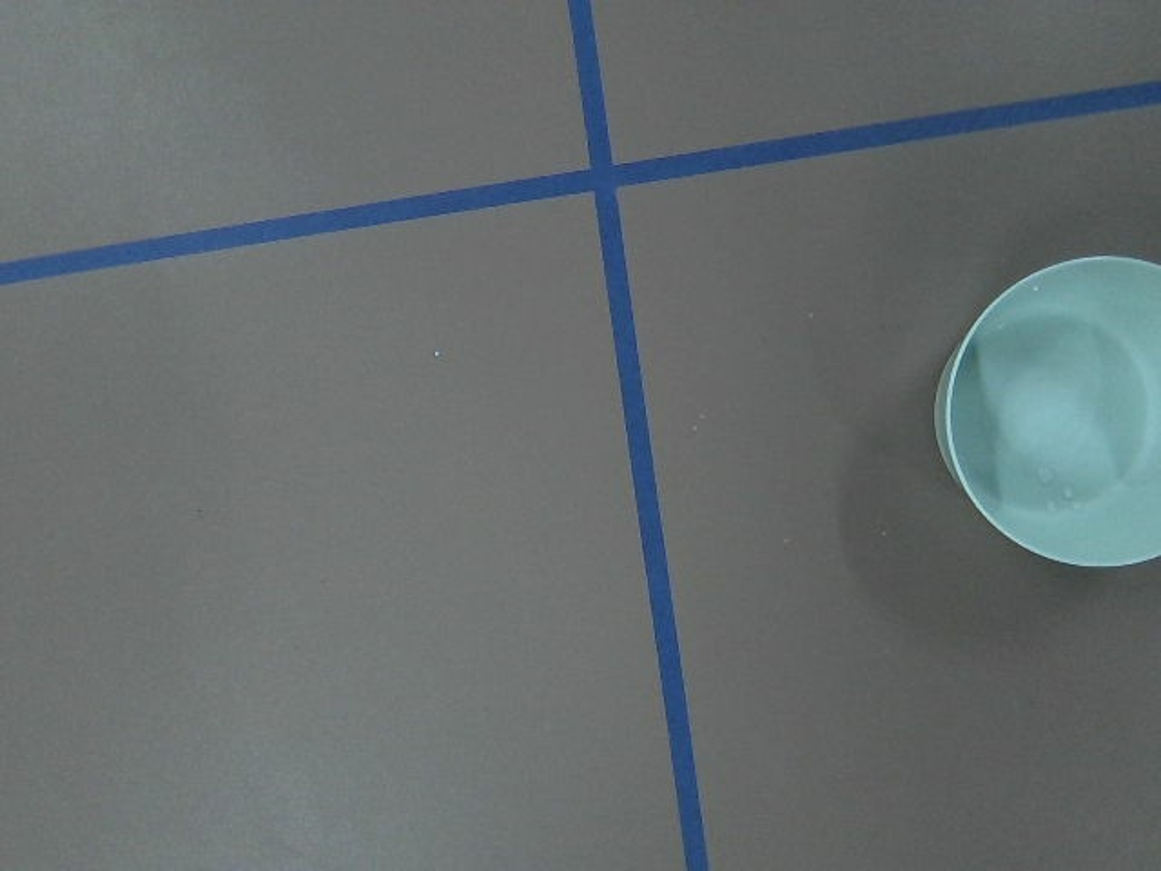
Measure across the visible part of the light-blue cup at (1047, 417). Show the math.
Actual size ≈ 12.2 cm
Edges: (1047, 269), (1047, 556)
Size in pixels = 556 − 269 = 287 px
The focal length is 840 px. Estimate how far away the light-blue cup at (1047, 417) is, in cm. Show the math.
Distance = focal length × actual size ÷ size in pixels = 840 × 12.2 ÷ 287 = 35.7 cm
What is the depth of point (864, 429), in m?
0.376
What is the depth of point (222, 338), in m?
0.390
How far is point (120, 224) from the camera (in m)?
0.391
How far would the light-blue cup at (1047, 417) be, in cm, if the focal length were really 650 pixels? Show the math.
Distance = focal length × actual size ÷ size in pixels = 650 × 12.2 ÷ 287 = 27.6 cm
